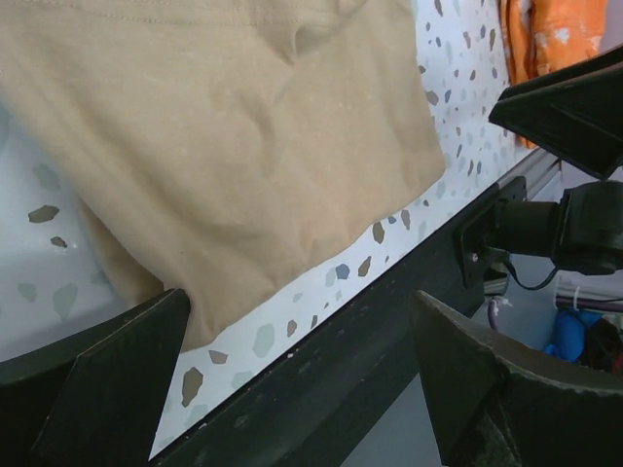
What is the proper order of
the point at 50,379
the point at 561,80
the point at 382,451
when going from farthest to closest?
the point at 382,451 → the point at 561,80 → the point at 50,379

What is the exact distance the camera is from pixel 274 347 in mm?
239

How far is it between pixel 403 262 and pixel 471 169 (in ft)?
0.523

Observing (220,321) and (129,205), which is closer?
(129,205)

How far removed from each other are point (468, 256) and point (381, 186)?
0.177m

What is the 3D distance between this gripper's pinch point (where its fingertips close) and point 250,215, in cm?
6.8

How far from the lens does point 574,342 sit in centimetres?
67.0

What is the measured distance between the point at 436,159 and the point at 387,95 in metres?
0.069

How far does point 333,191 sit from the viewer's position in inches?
9.88

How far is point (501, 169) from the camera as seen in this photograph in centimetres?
47.8

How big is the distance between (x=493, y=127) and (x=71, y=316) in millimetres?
456

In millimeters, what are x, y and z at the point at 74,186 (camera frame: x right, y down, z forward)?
(-98, -20, 152)

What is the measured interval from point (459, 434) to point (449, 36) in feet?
1.201

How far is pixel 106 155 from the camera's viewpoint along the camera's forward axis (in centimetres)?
16.2

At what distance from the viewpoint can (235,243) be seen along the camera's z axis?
7.71 inches

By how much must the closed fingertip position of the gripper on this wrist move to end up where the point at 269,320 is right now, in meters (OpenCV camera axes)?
(-0.022, 0.027, 0.086)

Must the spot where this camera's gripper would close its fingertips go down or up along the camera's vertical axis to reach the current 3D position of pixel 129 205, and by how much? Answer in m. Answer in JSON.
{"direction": "up", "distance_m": 0.038}

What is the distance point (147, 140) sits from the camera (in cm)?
17.0

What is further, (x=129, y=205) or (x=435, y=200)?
(x=435, y=200)

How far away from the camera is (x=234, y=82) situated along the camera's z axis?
0.193 meters

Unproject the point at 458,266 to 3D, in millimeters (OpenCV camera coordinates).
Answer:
(151, 31, 405)

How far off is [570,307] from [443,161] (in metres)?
0.551

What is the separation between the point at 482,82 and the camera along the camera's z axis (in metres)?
0.417

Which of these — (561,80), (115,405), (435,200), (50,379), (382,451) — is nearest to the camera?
(50,379)

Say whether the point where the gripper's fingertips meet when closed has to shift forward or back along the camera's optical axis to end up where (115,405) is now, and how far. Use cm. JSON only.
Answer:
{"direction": "back", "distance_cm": 5.3}

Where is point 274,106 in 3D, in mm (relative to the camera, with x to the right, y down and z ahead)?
(-23, -71, 207)

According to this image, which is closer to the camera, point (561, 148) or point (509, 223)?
point (561, 148)
